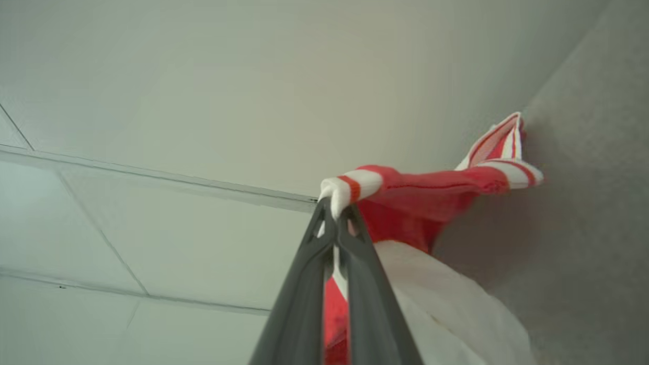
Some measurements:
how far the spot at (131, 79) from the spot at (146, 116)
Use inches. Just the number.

2.5

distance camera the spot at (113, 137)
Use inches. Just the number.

18.8

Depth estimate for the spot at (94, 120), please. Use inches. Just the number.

17.8

